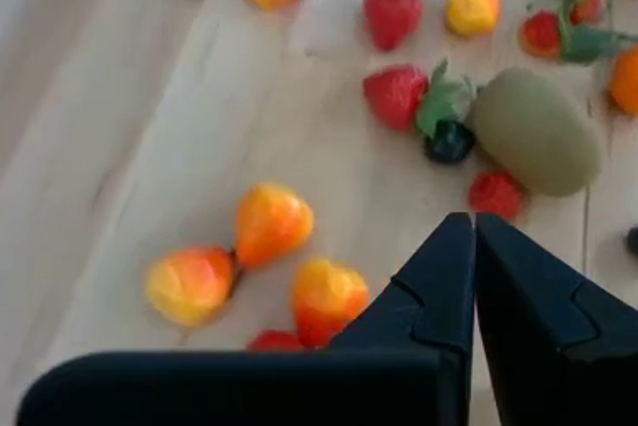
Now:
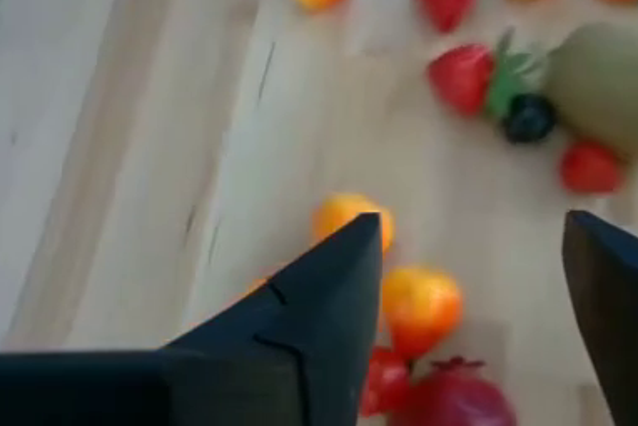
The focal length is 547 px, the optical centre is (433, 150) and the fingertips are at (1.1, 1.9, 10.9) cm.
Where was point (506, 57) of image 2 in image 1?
[438, 84]
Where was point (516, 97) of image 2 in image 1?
[443, 121]
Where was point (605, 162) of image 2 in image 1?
[509, 191]
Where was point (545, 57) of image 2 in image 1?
[473, 90]
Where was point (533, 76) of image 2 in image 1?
[461, 105]
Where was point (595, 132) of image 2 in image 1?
[505, 164]
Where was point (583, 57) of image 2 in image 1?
[505, 97]
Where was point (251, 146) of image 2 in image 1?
[181, 124]
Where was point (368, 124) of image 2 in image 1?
[301, 123]
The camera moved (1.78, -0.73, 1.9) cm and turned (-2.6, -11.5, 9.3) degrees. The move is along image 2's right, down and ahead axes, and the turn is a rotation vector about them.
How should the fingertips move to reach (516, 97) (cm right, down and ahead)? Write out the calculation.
Match in image 1: (443, 121)
Lens distortion: small
With the camera's turn undone = (443, 121) rotated by (2.6, 11.5, -9.3) degrees = (547, 85)
Disparity in x = 547 − 516 = 31 px
Pixels from centre = 547 − 433 = 114 px
Depth = (focal length × move right − pixels from centre × move ahead) ÷ disparity = (547 × 1.78 − 114 × 1.9) ÷ 31 = (973.66 − 216.6) ÷ 31 = 757.06 ÷ 31 = 24.4 cm
Right of the camera = (x − centre x) × depth ÷ focal length = (516 − 433) × 24.4 ÷ 547 = 3.7 cm
Down from the camera = (y − centre y) × depth ÷ focal length = (97 − 150) × 24.4 ÷ 547 = -2.4 cm
Offset = (right, down, depth) − fingertips = (3.7, -2.4, 24.4) − (1.1, 1.9, 10.9) = (2.6, -4.3, 13.5) cm
Would the fingertips close on that exact spot? no
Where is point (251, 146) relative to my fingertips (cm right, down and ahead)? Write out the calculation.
Match in image 1: (181, 124)
Lens distortion: small
With the camera's turn undone = (181, 124) rotated by (2.6, 11.5, -9.3) degrees = (301, 132)
Disparity in x = 301 − 251 = 50 px
Pixels from centre = 301 − 433 = -132 px
Depth = (focal length × move right − pixels from centre × move ahead) ÷ disparity = (547 × 1.78 − (-132) × 1.9) ÷ 50 = (973.66 − (-250.8)) ÷ 50 = 1224.46 ÷ 50 = 24.5 cm
Right of the camera = (x − centre x) × depth ÷ focal length = (251 − 433) × 24.5 ÷ 547 = -8.2 cm
Down from the camera = (y − centre y) × depth ÷ focal length = (146 − 150) × 24.5 ÷ 547 = -0.2 cm
Offset = (right, down, depth) − fingertips = (-8.2, -0.2, 24.5) − (1.1, 1.9, 10.9) = (-9.3, -2.1, 13.6) cm
Would the fingertips close on that exact spot? no
